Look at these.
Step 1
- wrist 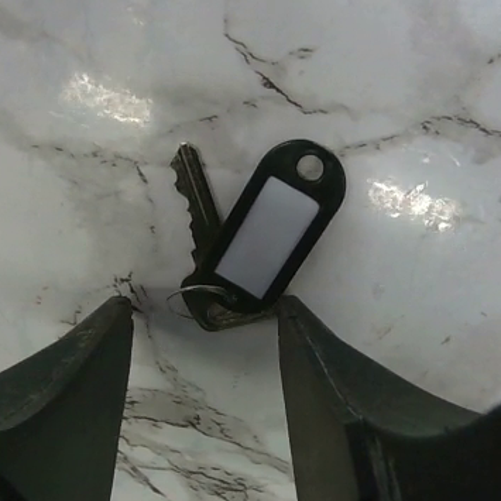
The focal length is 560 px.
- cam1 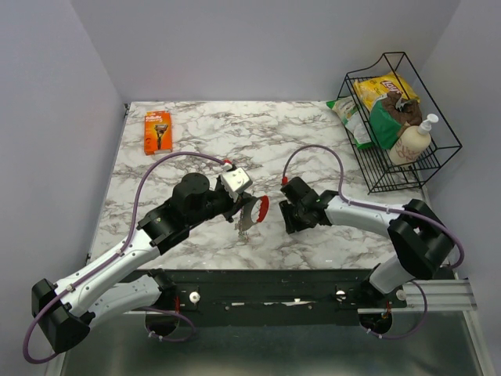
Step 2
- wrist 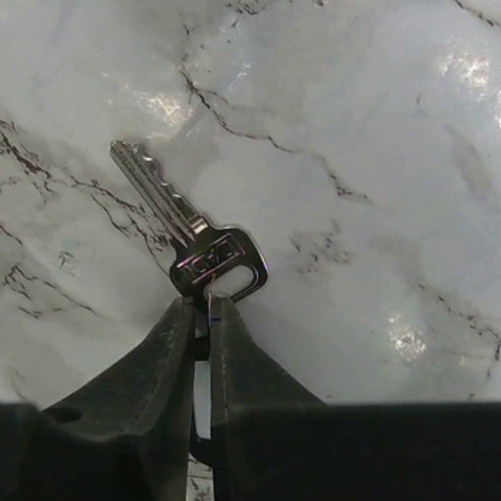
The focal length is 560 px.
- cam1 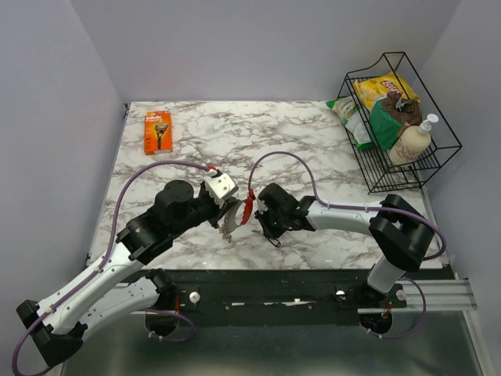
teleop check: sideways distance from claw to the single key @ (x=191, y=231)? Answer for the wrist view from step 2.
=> left: 0.3 centimeters
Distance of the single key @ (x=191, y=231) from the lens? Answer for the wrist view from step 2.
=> about 14.6 centimeters
